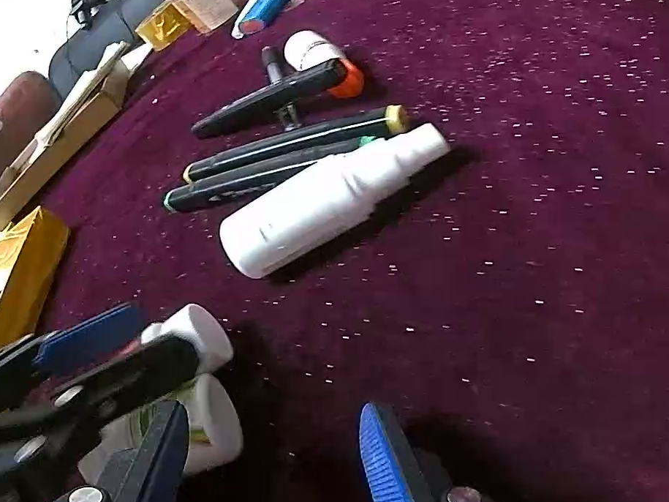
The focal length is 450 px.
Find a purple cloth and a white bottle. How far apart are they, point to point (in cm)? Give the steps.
Purple cloth: pixel (608, 310), depth ~ 10.4 cm
White bottle: pixel (332, 195), depth ~ 16.9 cm
Offset across the image ~ 8.7 cm
Depth offset = 16.9 - 10.4 = 6.5 cm
Total distance = sqrt(offset across the image**2 + depth offset**2) = sqrt(8.7**2 + 6.5**2) = 10.9 cm
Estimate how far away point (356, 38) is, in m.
0.268
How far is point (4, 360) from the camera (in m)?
0.185
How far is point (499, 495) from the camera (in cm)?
10.2
